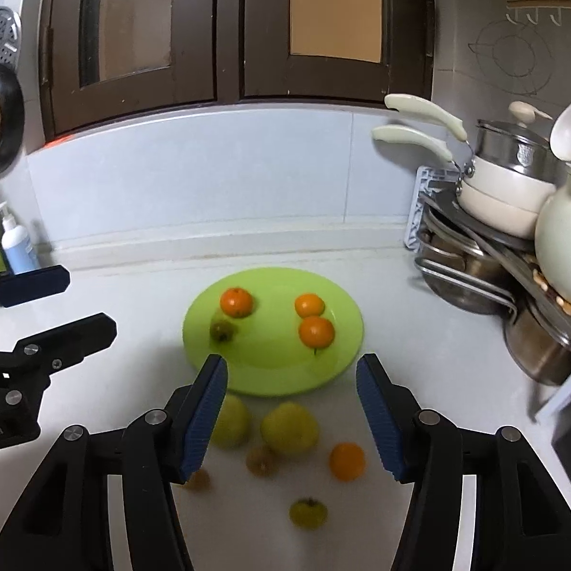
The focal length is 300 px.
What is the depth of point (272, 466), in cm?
21.1
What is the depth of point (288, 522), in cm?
18.3
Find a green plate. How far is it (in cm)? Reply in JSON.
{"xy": [267, 358], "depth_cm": 32.8}
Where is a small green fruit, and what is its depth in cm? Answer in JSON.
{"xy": [232, 425], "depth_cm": 22.7}
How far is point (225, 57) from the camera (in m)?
0.381
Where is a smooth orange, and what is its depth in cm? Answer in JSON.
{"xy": [347, 457], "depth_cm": 21.0}
